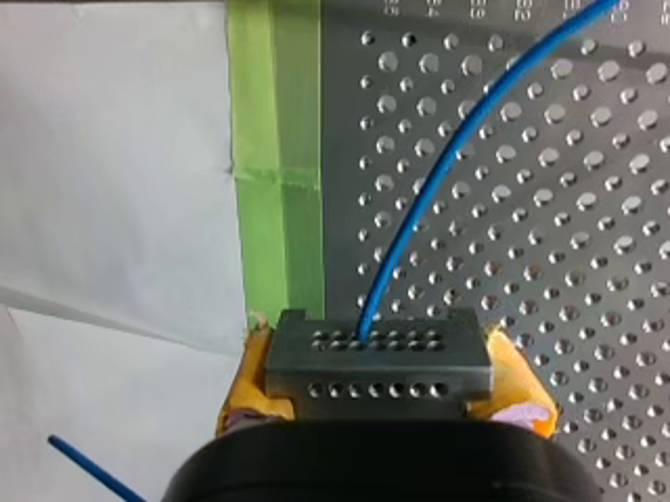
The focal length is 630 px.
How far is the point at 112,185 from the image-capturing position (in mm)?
381

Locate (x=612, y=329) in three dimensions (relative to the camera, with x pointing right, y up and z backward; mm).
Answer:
(141, -40, -314)

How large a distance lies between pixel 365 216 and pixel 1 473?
1.365 ft

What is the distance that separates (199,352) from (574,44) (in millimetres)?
279

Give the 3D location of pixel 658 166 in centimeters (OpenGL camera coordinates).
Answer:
(14.6, 3.8, -28.0)

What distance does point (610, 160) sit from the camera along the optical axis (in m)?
0.286

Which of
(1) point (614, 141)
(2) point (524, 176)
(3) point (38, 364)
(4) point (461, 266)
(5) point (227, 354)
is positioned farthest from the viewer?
(3) point (38, 364)

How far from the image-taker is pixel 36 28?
1.177ft

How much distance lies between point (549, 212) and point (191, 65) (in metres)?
0.198

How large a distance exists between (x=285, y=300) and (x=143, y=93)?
138mm

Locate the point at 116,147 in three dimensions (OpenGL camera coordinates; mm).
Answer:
(-125, 59, -370)

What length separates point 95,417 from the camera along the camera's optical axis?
0.468 metres

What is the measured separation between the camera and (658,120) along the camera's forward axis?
0.274 meters

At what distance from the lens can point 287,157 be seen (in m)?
0.337

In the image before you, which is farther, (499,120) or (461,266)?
(461,266)

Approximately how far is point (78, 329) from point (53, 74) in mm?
168

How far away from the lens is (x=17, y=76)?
0.374m

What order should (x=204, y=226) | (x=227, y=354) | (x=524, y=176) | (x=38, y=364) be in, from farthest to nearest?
(x=38, y=364) > (x=227, y=354) > (x=204, y=226) > (x=524, y=176)

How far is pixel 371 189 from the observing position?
1.077ft

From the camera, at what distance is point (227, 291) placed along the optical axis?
38.2 centimetres

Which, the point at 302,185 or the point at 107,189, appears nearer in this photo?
the point at 302,185

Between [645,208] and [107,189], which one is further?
[107,189]

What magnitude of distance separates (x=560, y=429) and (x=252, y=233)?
20.5cm
